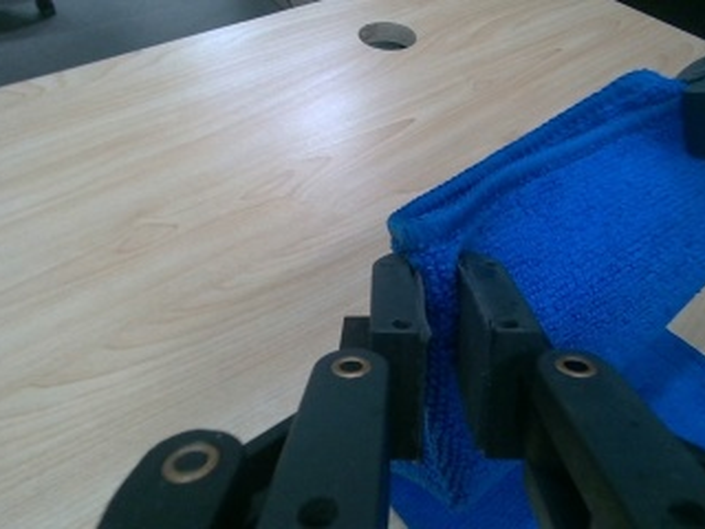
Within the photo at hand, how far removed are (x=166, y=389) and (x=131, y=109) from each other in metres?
0.210

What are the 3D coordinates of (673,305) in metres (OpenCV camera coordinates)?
(0.083, 0.011, 0.118)

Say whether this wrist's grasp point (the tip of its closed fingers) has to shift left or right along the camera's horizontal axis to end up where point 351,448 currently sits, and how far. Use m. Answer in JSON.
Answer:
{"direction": "left", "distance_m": 0.017}

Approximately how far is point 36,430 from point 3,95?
0.822 ft

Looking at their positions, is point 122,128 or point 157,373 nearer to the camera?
point 157,373

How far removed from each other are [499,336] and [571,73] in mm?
379

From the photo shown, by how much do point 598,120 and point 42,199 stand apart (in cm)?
27.9

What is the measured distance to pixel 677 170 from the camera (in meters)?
0.134

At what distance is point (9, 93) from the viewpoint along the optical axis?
0.336 metres

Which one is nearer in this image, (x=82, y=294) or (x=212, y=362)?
(x=212, y=362)

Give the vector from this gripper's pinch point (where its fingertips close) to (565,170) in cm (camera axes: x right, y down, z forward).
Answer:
(3.5, -3.0, 0.0)

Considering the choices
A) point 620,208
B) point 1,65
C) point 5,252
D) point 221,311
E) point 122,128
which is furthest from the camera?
point 1,65

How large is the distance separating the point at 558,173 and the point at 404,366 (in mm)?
67

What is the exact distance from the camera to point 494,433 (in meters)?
0.074

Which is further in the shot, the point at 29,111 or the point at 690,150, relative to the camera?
the point at 29,111

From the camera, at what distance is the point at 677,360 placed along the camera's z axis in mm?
214

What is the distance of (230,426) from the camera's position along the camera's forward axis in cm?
19.6

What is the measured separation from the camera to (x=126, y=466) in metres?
0.186

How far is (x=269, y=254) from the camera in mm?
252

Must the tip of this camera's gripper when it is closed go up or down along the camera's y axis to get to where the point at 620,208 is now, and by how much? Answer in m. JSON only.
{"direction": "up", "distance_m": 0.021}

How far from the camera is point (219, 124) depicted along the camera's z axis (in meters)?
0.319

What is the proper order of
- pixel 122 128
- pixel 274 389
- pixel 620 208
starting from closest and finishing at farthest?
pixel 620 208
pixel 274 389
pixel 122 128

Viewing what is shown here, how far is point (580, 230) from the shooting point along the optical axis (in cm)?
10.7

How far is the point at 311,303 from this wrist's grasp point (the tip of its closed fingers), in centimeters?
12.7

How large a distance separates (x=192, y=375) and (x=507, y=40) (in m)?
0.373

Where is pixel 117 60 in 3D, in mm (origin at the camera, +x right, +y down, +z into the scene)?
(-174, -151, 365)

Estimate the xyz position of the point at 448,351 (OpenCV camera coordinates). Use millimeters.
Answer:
(19, 18, 96)
